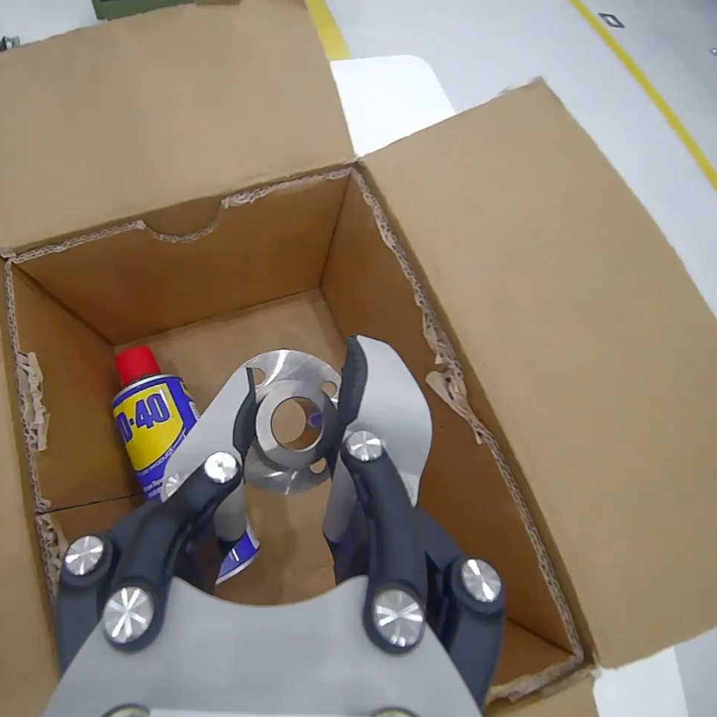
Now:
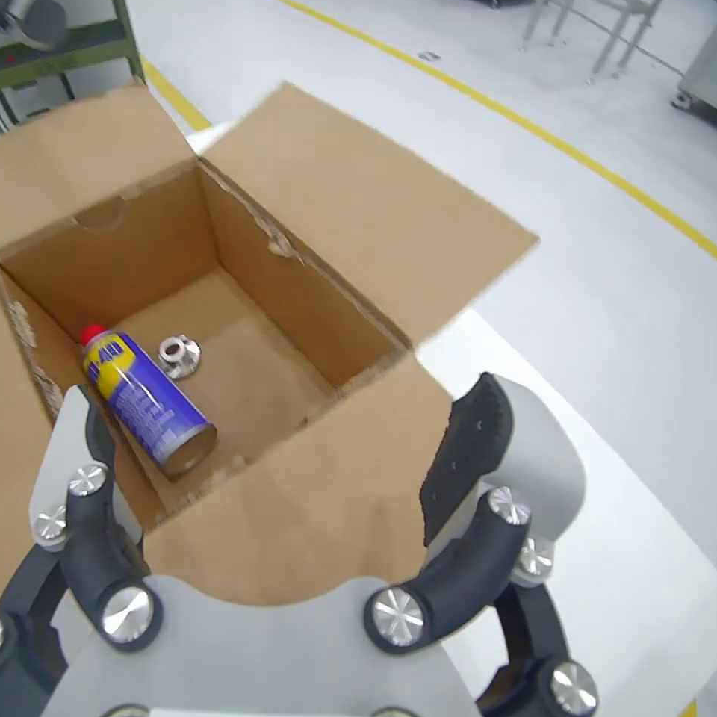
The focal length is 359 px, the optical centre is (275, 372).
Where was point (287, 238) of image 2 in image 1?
[463, 382]
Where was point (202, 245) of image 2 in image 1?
[307, 266]
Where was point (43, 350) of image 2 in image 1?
[59, 436]
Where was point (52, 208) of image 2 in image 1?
[112, 193]
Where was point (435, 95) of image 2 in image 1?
[604, 70]
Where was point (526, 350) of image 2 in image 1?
hidden
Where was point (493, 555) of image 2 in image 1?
on the gripper
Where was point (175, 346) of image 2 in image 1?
hidden
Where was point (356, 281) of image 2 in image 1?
[555, 528]
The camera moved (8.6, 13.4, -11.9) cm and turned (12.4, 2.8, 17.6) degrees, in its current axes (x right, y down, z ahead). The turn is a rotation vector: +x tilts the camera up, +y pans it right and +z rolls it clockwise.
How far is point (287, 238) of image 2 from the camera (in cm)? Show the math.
Same point in image 1: (463, 382)
Lens distortion: small
With the camera's turn undone = (463, 382) rotated by (-12.4, -2.8, -17.6) degrees = (450, 404)
Disparity in y = 404 - 238 = 166 px
Pixels from centre = 404 - 372 = 32 px
Depth = (focal length * move down - pixels from centre * move ahead) / disparity = (359 * 13.4 - 32 * (-11.9)) / 166 = (4810.6 - (-380.8)) / 166 = 5191.4 / 166 = 31.3 cm
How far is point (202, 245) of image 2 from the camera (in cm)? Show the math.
Same point in image 1: (307, 266)
Lens distortion: small
With the camera's turn undone = (307, 266) rotated by (-12.4, -2.8, -17.6) degrees = (268, 344)
Disparity in y = 344 - 245 = 99 px
Pixels from centre = 344 - 372 = -28 px
Depth = (focal length * move down - pixels from centre * move ahead) / disparity = (359 * 13.4 - (-28) * (-11.9)) / 99 = (4810.6 - 333.2) / 99 = 4477.4 / 99 = 45.2 cm
